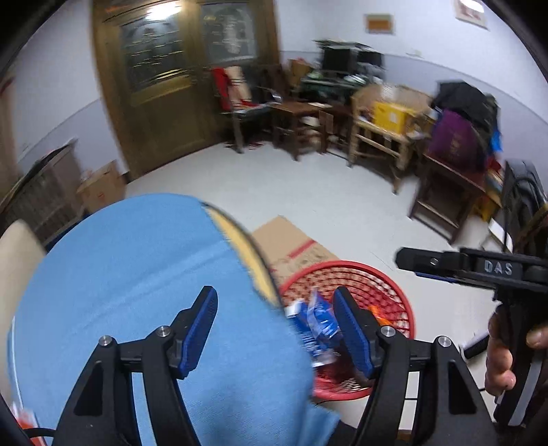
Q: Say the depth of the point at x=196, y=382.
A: About 19.2 cm.
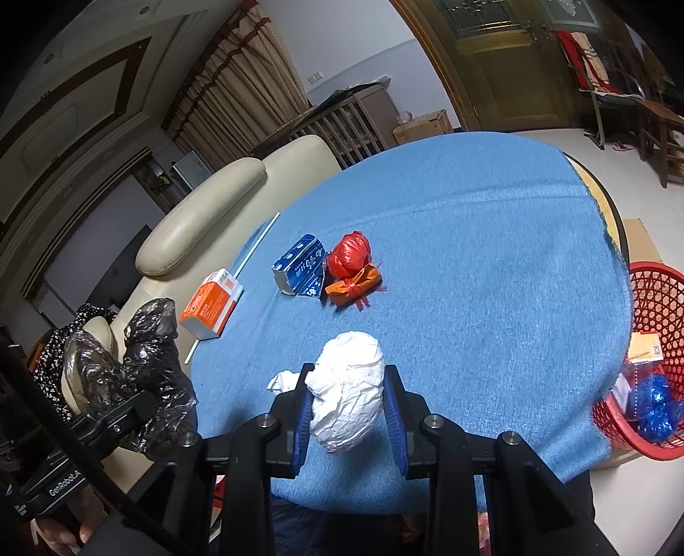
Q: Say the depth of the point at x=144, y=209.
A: About 282.1 cm.
